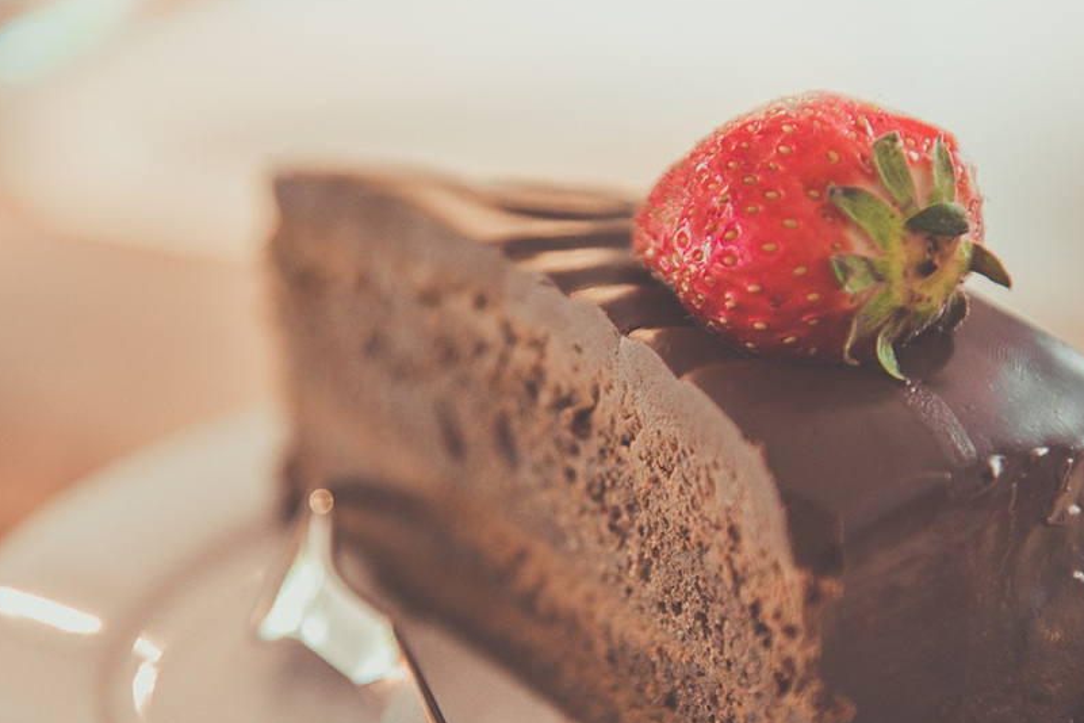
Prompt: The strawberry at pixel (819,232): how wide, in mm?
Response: Around 27 mm, I'd say.

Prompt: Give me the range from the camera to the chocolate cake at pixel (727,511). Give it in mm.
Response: 210 mm or so.

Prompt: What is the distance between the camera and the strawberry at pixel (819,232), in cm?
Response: It's about 19.8 cm away.

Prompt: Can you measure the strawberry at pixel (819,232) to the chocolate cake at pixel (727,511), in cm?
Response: Somewhere around 3.1 cm.

